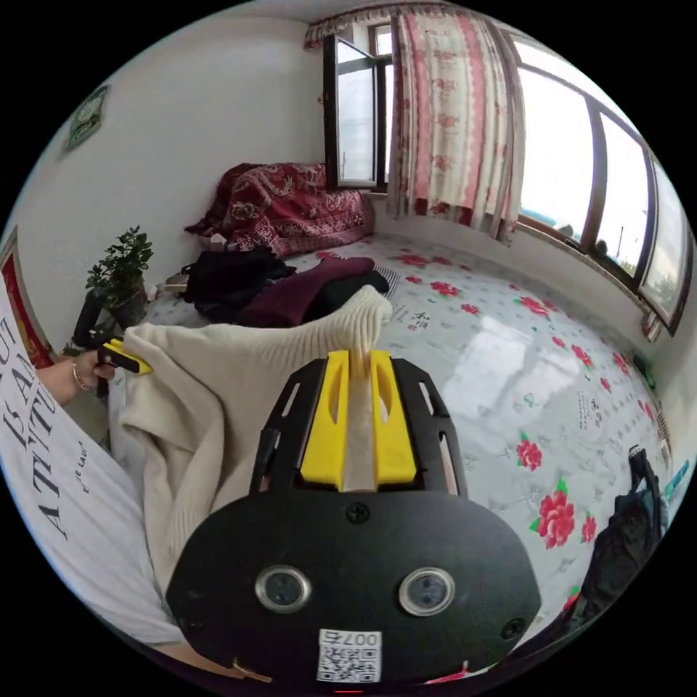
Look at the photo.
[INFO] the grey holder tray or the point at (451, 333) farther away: no grey holder tray in view
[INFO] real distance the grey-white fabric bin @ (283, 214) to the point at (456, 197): not in view
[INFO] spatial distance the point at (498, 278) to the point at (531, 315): 0.391 meters
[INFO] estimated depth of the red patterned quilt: 0.973 meters
